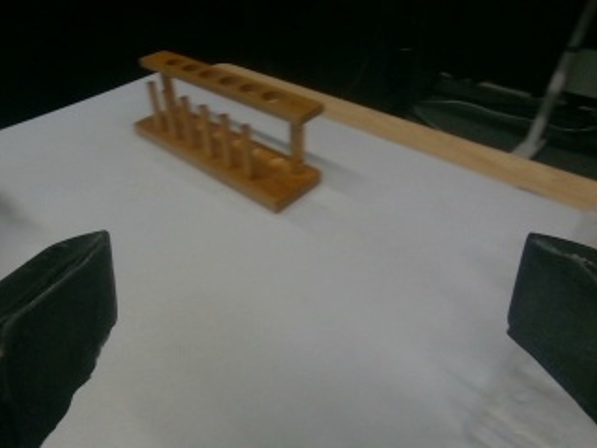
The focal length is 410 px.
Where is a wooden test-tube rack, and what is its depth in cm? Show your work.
Position in the image: (271, 174)
Opposite edges: (211, 175), (244, 77)
Size in pixels = √((244 - 211)² + (175 - 77)²) = 103 px
Actual size ≈ 10.2 cm
Depth = focal length × actual size / size in pixels = 410 × 10.2 / 103 = 40.6 cm
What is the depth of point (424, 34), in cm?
153.0
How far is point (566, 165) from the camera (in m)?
1.480
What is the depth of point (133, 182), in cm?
42.9
